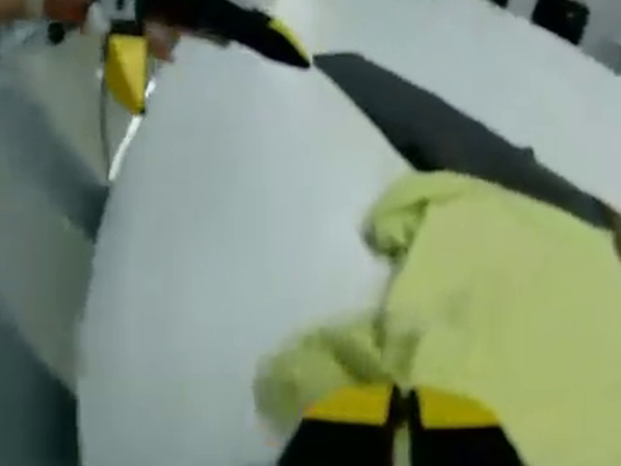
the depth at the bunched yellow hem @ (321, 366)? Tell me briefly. Somewhere near 15.5 cm.
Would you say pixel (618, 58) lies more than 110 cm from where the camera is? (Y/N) Y
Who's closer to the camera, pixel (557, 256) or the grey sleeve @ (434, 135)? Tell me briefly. Pixel (557, 256) is closer to the camera.
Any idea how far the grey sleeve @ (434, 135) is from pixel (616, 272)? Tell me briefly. 23.0 cm or so.
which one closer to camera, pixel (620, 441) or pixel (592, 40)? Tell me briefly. Should be pixel (620, 441).
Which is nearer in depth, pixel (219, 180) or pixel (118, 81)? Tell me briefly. Pixel (118, 81) is the nearer one.
